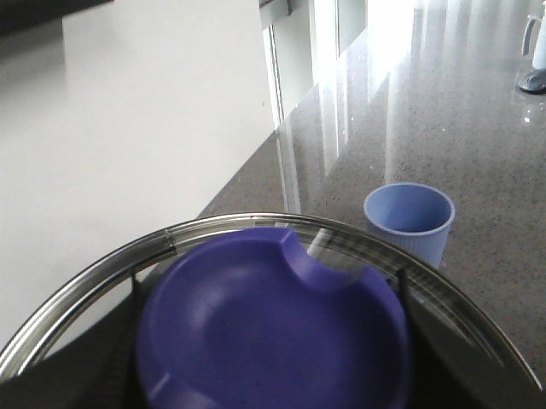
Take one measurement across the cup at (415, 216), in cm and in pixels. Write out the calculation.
Real size ≈ 8.3 cm
Edges: (370, 192), (447, 234)
Size in pixels = √((447 − 370)² + (234 − 192)²) = 88 px
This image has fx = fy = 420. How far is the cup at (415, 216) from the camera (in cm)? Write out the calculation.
Distance from the camera = focal length × real size ÷ size in pixels = 420 × 8.3 ÷ 88 = 39.6 cm
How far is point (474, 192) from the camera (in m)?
0.588
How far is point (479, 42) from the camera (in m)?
1.140
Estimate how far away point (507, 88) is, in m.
0.868
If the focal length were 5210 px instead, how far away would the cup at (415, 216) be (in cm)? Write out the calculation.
Distance from the camera = focal length × real size ÷ size in pixels = 5210 × 8.3 ÷ 88 = 491.4 cm
